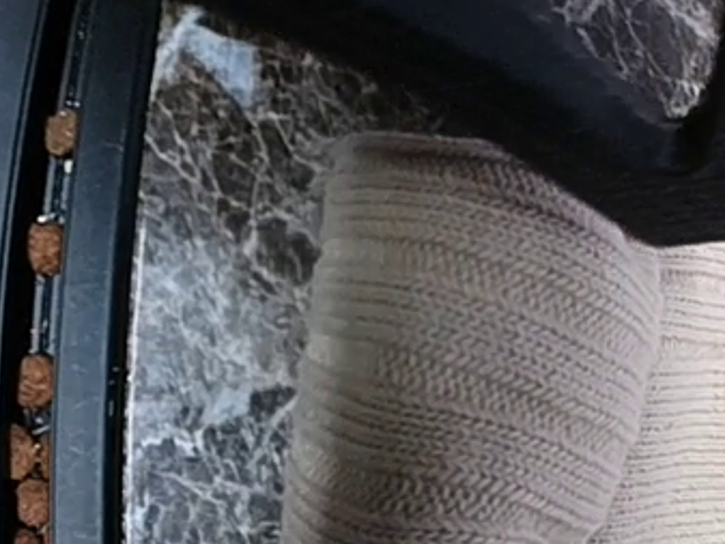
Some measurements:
Query: Of the surface at (74, 315) and the surface at (356, 439), which has the smaller depth?
Result: the surface at (356, 439)
Query: The surface at (149, 456) is how far from the camera? Write numbers in words.
Result: four inches
Query: Say the depth of the surface at (375, 469). Write numbers in words.
Result: three inches
Query: Which object, the surface at (13, 13) or the surface at (463, 239), has more distance to the camera?
Result: the surface at (13, 13)
